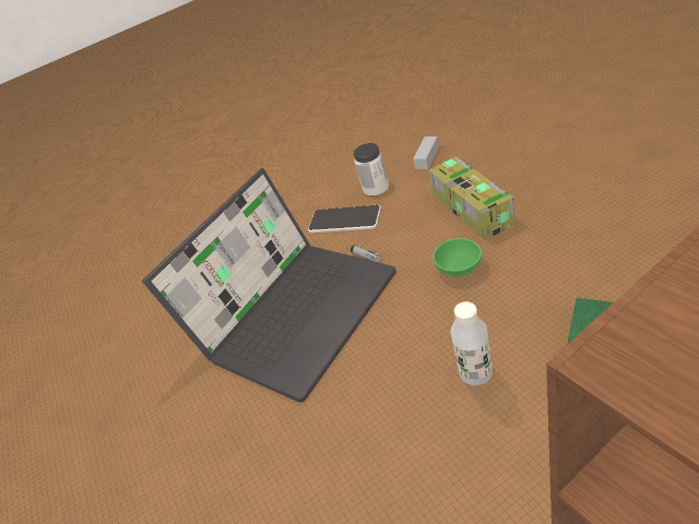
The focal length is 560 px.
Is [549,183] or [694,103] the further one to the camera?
[694,103]

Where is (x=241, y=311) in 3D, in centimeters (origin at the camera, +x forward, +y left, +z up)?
(103.3, 19.9, -9.2)

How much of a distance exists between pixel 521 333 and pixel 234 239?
521 millimetres

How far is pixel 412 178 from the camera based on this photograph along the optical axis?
1259 millimetres

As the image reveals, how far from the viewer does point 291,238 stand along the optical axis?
1115 millimetres

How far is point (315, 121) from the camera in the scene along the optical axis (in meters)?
1.581

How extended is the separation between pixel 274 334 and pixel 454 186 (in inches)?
17.57

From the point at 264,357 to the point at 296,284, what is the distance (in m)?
0.173

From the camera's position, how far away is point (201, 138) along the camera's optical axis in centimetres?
168.9

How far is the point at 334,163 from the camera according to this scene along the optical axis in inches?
54.75

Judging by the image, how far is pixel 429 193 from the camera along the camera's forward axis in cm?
120.1

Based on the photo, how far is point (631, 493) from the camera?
0.487 meters

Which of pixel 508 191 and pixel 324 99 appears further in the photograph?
pixel 324 99

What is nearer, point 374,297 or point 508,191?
point 374,297

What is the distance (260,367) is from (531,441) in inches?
17.52

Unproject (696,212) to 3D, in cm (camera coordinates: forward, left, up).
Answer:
(97.1, -60.1, 8.6)

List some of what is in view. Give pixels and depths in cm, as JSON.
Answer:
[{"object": "bottle", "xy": [471, 345], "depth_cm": 76.8}, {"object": "laptop", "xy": [265, 292], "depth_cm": 107.4}, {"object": "box", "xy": [472, 198], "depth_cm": 104.7}, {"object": "bowl", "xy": [458, 257], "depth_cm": 103.0}]

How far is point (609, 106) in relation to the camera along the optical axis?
1271 millimetres
